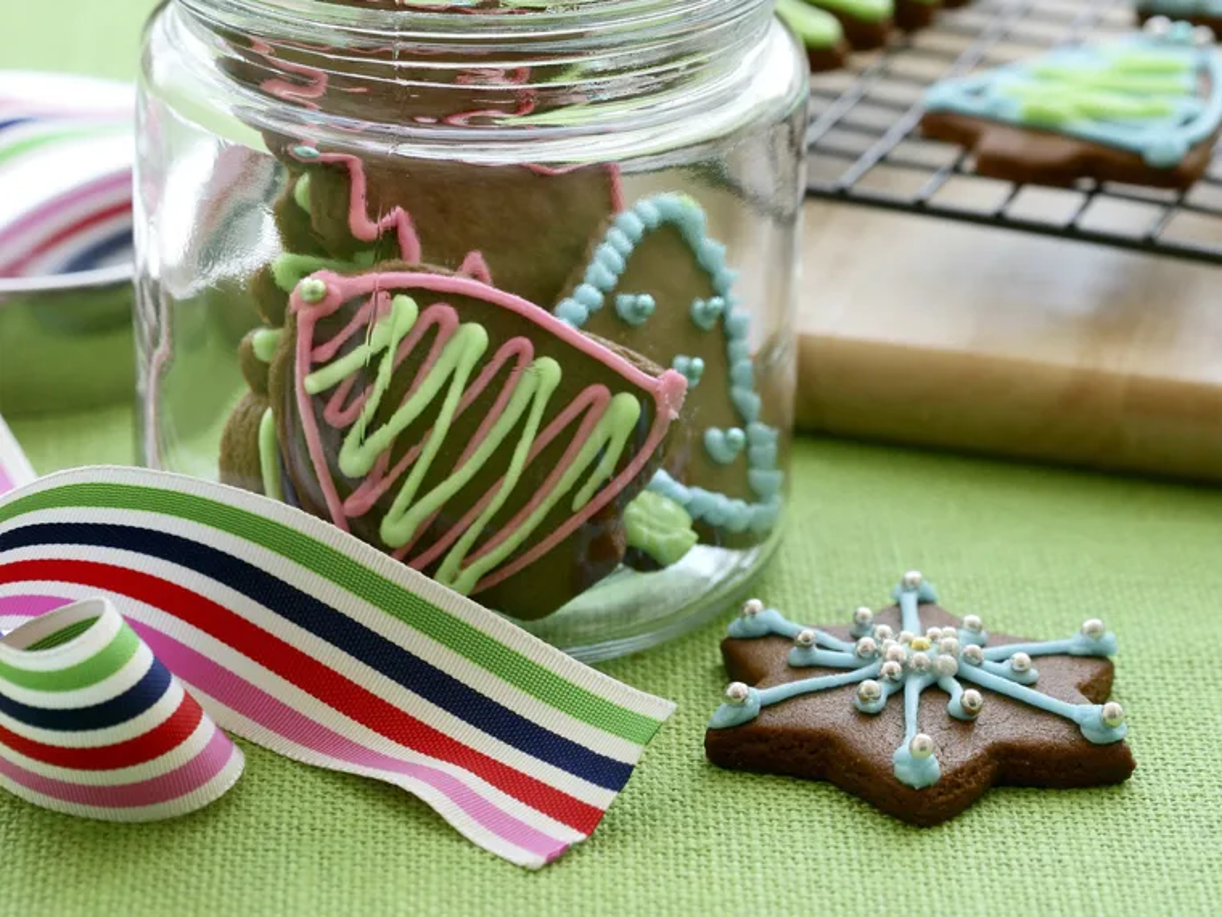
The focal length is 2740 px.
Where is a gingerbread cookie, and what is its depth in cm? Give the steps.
Location: (454, 431)
Edges: (245, 364), (640, 489)
Size in pixels = sqrt((640 - 245)^2 + (489 - 364)^2) = 414 px
True size: about 6.7 cm
Distance from the camera = focal length * true size / size in pixels = 2740 * 6.7 / 414 = 44.3 cm
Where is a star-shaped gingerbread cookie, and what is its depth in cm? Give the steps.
Location: (917, 726)
Edges: (727, 694), (1123, 719)
Size in pixels = sqrt((1123 - 727)^2 + (719 - 694)^2) = 397 px
True size: about 6.3 cm
Distance from the camera = focal length * true size / size in pixels = 2740 * 6.3 / 397 = 43.5 cm
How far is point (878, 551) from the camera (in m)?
0.508
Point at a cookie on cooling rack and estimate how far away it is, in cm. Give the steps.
Location: (1092, 111)
Edges: (922, 127), (1221, 98)
Size in pixels = sqrt((1221 - 922)^2 + (127 - 98)^2) = 300 px
True size: about 6.4 cm
Distance from the camera = focal length * true size / size in pixels = 2740 * 6.4 / 300 = 58.5 cm
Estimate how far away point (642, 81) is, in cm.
44.5
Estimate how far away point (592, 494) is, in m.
0.447
